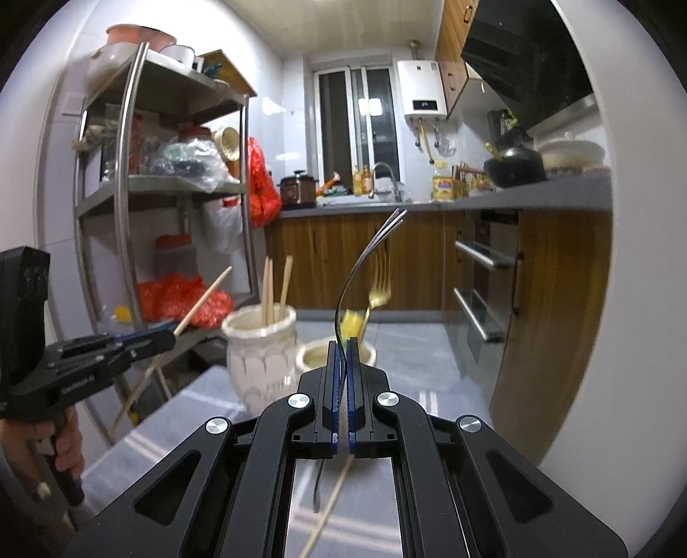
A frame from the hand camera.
### Could you check if point <428, 326> is closer to the camera than 100 inches?
yes

### distance from camera to point <285, 347>?
10.0 inches

### Which has the larger depth value, point <177, 276> or point <335, 495>?
point <177, 276>

### Of point <378, 443> and point <491, 381>, which is a longer way from the camera?
point <491, 381>

